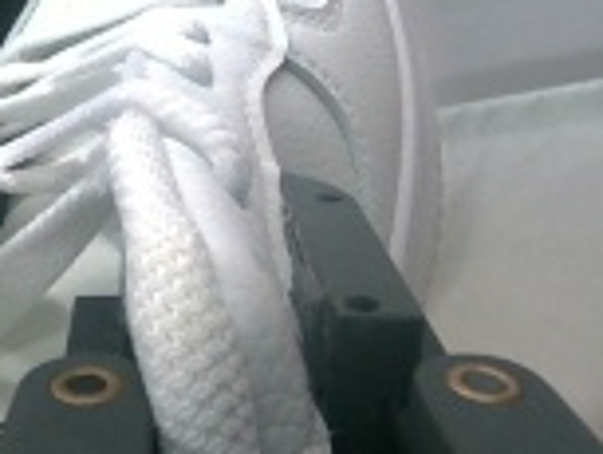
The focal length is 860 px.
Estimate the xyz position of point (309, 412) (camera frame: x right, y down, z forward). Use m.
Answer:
(0.000, 0.017, 0.079)

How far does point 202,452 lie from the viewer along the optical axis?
0.232 ft

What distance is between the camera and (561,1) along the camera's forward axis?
1.694m

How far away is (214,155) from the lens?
0.099 m

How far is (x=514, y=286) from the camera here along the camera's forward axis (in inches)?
12.26

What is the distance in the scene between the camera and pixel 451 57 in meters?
1.855

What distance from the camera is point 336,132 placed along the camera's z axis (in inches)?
5.36

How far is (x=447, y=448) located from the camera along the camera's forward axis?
2.70 inches

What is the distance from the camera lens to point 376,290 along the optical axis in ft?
0.273

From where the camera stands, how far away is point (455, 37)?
182.6cm
